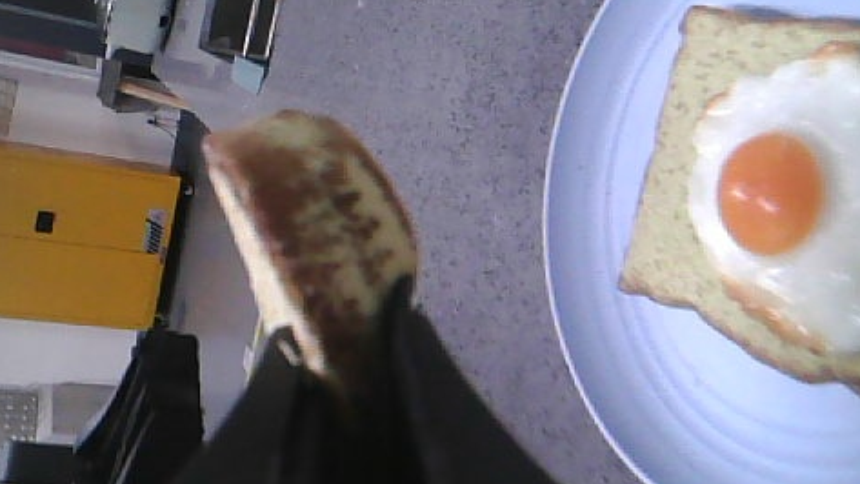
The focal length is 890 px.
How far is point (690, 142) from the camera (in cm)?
33.2
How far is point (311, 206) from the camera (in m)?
0.113
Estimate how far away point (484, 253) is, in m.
0.507
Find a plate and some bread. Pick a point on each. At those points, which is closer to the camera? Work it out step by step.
Plate: pixel (777, 461), depth ~ 29.7 cm
Bread: pixel (320, 230), depth ~ 11.1 cm
Depths: 11.1 < 29.7
Closer to the camera: bread
